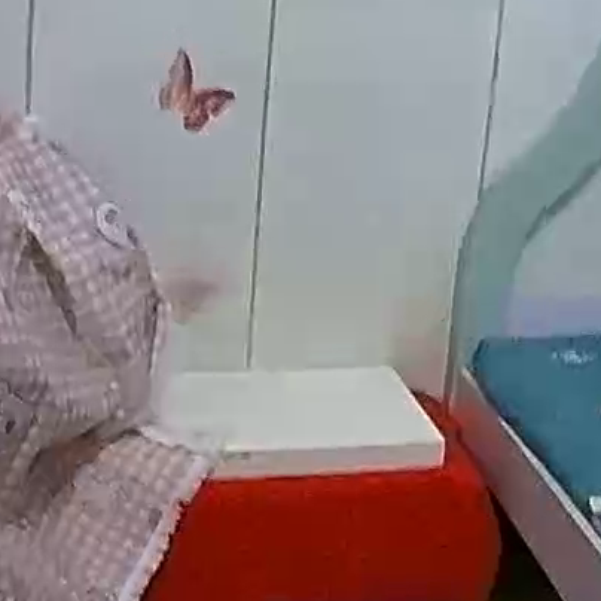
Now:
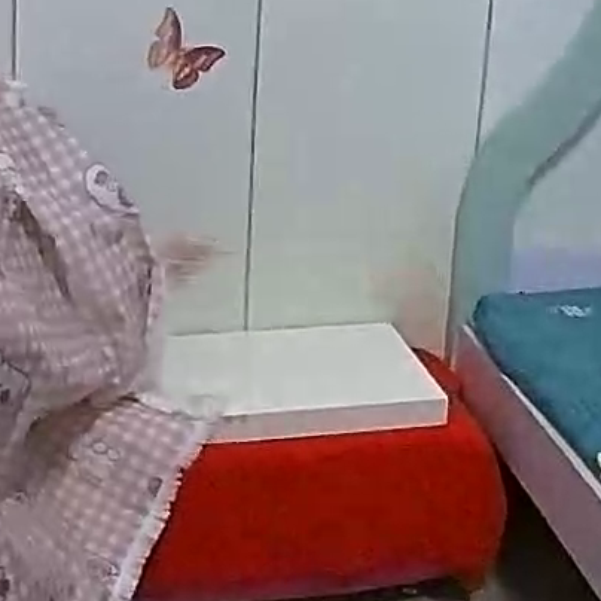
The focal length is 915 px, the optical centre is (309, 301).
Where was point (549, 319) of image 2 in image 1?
[548, 364]
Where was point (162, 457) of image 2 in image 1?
[163, 490]
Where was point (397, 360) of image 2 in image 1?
[396, 402]
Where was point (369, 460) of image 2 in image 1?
[366, 499]
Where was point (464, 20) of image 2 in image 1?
[470, 68]
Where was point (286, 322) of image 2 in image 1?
[288, 361]
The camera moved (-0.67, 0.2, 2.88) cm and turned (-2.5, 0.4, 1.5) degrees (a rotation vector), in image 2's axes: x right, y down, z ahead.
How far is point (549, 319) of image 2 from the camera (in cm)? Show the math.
In image 1: (548, 364)
Lens distortion: too large to triangulate
Depth ≈ 158.6 cm
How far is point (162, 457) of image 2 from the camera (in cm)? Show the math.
In image 1: (163, 490)
Lens distortion: small
With the camera's turn undone = (163, 490) rotated by (2.5, -0.4, -1.5) degrees = (162, 453)
Shift in y = 453 - 457 = -4 px, too small to triangulate
Depth ≈ 128.9 cm
